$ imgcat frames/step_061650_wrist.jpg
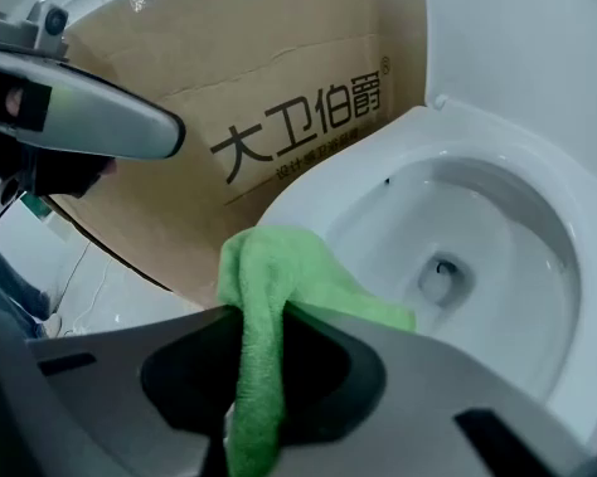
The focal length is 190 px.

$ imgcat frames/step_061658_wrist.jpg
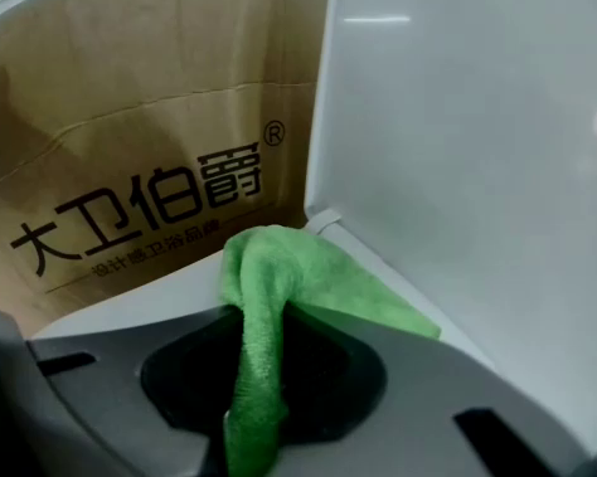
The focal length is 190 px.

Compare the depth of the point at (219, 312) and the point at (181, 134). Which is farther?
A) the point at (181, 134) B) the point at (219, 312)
A
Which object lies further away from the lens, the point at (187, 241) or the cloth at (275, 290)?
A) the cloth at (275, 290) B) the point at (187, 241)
B
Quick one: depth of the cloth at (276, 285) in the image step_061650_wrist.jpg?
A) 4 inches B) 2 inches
A
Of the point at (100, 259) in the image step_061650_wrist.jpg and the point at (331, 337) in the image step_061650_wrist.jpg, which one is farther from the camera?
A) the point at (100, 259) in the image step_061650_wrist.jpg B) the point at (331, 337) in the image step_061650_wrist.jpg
A
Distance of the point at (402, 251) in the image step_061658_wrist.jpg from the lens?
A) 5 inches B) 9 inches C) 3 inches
A
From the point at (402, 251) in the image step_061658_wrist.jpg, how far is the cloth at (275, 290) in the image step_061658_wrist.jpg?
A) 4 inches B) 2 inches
A
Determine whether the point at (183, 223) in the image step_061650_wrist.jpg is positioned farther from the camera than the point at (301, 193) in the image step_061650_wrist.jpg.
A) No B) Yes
B
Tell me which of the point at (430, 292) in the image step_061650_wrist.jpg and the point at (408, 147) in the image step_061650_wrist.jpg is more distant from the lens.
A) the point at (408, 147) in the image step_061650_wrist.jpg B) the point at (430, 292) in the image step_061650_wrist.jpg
B
